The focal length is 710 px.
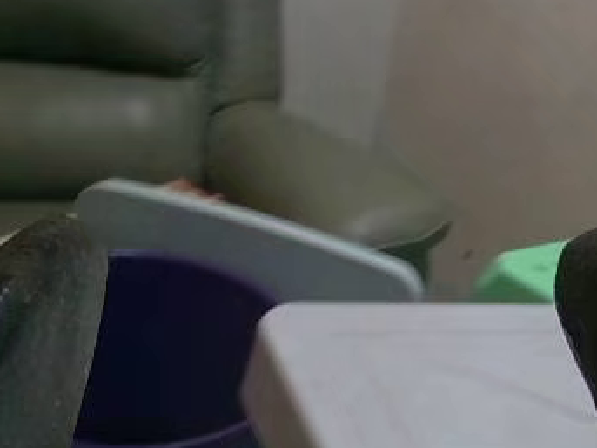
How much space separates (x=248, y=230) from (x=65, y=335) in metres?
0.691

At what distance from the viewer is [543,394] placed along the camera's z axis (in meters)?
0.305

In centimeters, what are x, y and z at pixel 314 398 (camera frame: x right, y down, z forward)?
(0.6, 6.7, 27.3)

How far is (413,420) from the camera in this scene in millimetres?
273

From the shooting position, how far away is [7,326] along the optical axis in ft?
0.222

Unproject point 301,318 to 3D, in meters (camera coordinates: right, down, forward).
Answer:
(0.002, 0.043, 0.323)

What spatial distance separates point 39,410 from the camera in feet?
0.245

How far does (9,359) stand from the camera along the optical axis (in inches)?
2.61

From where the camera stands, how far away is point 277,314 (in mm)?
322

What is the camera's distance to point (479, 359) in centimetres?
32.1

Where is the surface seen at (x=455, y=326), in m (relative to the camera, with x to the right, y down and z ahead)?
(0.075, 0.050, 0.343)

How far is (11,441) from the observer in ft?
0.222

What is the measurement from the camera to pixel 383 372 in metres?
0.299
